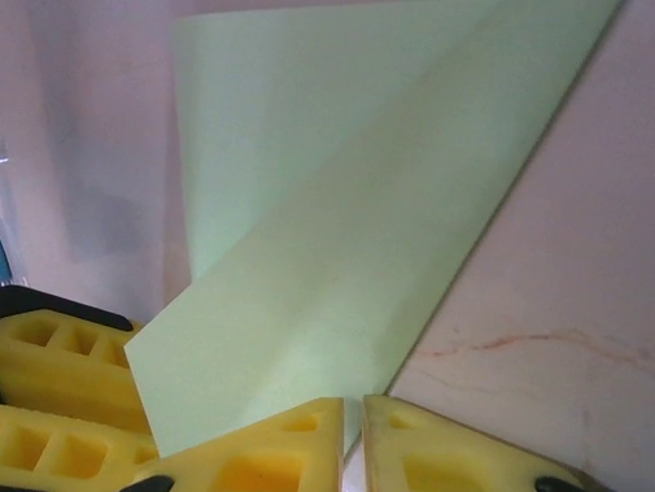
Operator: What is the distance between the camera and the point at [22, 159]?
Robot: ~255 mm.
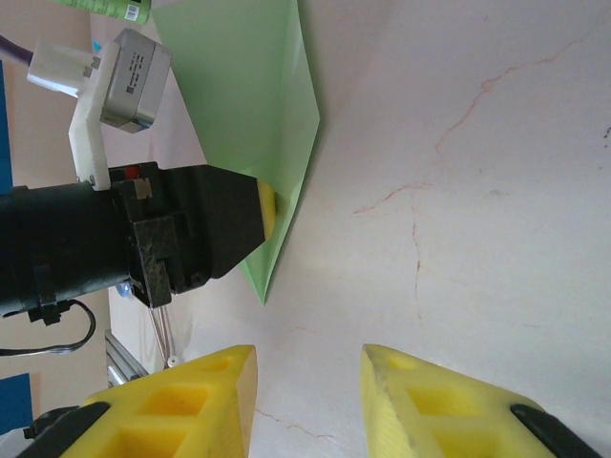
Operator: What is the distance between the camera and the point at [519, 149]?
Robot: ~129 mm.
